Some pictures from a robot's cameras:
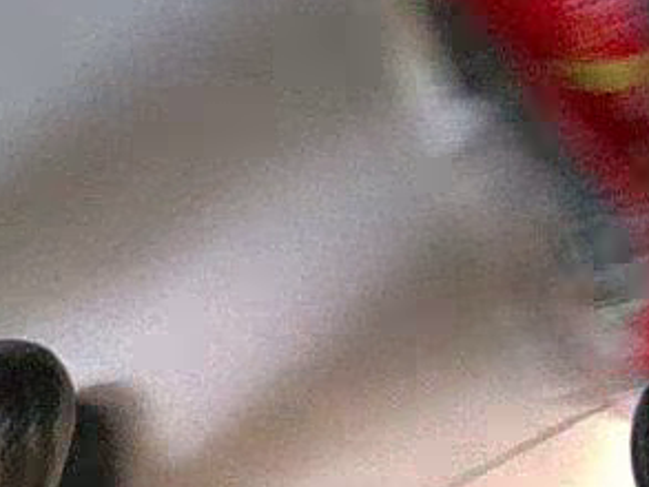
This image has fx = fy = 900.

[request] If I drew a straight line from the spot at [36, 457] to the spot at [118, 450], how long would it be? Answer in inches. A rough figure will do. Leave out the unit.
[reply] 22
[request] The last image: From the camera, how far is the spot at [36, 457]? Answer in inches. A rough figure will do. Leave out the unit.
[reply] 3
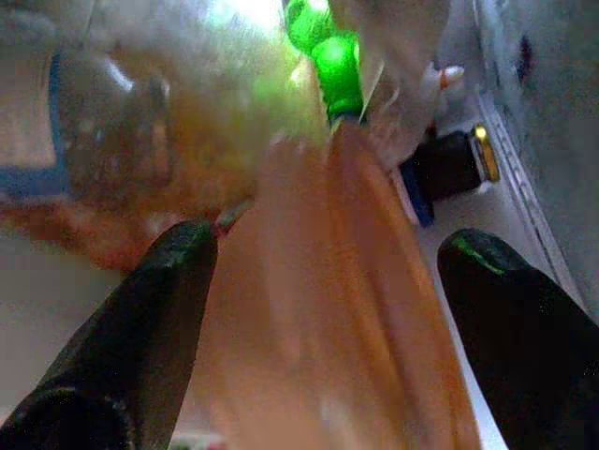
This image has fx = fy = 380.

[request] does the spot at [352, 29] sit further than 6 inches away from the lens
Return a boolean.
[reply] true
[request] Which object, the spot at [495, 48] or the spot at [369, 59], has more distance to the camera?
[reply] spot at [495, 48]
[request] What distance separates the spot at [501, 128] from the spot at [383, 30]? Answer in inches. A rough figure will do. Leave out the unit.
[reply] 14
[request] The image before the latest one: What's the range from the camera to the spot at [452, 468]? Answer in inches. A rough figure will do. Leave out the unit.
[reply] 27
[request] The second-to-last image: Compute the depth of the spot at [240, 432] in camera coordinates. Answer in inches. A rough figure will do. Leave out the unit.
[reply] 25
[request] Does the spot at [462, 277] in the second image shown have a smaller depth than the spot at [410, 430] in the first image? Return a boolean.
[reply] true
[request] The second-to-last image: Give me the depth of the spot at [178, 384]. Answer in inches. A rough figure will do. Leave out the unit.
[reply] 25
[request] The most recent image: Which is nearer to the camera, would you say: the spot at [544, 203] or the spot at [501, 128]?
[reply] spot at [544, 203]
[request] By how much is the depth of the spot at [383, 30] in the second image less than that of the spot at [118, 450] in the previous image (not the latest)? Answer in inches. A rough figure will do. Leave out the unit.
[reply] 16
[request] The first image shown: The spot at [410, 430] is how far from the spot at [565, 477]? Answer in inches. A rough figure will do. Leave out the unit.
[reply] 5
